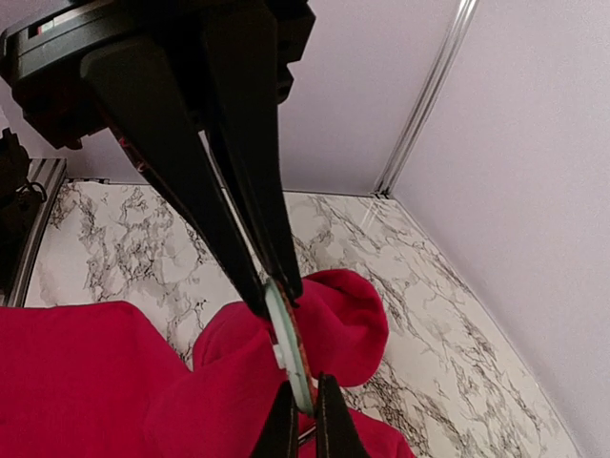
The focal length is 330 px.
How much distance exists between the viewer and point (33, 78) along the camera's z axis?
57 mm

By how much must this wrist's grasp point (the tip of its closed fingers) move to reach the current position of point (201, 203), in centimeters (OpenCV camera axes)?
(-2.3, -5.7, -2.0)

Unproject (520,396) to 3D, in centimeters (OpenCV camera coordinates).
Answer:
(34.9, 26.5, 38.2)

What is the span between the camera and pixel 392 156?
0.787 metres

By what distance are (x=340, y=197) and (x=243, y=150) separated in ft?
2.028

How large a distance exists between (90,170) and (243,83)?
610mm

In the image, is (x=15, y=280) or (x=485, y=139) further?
(x=485, y=139)

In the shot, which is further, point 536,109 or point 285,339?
point 536,109

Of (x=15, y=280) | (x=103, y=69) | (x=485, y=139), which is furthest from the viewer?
(x=485, y=139)

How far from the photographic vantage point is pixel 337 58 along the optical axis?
57.8cm

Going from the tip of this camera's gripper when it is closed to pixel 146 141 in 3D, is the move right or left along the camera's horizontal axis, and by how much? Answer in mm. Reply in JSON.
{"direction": "left", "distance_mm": 35}

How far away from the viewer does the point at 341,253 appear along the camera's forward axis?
1.756 ft

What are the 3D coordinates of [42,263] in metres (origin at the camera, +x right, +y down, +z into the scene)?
(-0.323, 0.047, 0.328)

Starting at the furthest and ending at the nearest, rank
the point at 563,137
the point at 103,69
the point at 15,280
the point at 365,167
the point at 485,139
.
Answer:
the point at 365,167
the point at 485,139
the point at 563,137
the point at 15,280
the point at 103,69

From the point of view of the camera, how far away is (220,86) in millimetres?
71

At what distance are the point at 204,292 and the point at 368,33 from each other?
0.553 m

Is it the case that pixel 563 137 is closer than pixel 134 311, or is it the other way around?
pixel 134 311

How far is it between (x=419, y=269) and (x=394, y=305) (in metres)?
0.129

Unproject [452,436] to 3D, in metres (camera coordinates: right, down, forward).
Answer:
(0.189, 0.255, 0.313)

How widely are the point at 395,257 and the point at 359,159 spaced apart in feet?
0.937

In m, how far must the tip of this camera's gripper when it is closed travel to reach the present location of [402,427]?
0.305

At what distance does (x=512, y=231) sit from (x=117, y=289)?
0.637 m

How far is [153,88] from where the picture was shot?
6.5 centimetres

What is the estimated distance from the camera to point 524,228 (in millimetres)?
494

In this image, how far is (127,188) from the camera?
1.630 ft

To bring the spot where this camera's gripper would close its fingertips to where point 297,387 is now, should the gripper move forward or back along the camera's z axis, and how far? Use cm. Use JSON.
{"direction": "back", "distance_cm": 1.9}

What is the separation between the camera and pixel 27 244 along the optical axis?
33.4 centimetres
